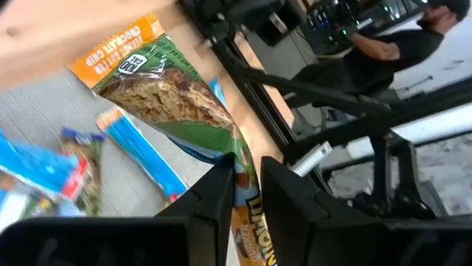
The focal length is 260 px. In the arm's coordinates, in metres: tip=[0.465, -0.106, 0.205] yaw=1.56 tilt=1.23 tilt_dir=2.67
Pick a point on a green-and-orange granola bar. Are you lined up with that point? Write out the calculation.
Green-and-orange granola bar: pixel (175, 98)
Spot straight below the gripper: (44, 242)
Error right in the picture ≈ -0.035 m, after correcting for the viewing angle (in raw pixels, the point is right of the landing spot)
Error up in the picture ≈ 0.022 m
Picture right, in the arm's axes = (cos(yaw), sin(yaw)) = (cos(1.56), sin(1.56)) = (0.011, 1.000)
Picture up, in the arm's axes = (-sin(yaw), cos(yaw)) = (-1.000, 0.011)
Move = error right × picture right + error up × picture up = -0.035 × (0.011, 1.000) + 0.022 × (-1.000, 0.011) = (-0.022, -0.035) m
Target = tip + move = (0.465, -0.106) + (-0.022, -0.035) = (0.443, -0.141) m
Distance to move = √((-0.022)² + (-0.035)²) = 0.041 m
Lined up (within 0.02 m)? 0.041 ≥ 0.02, so no
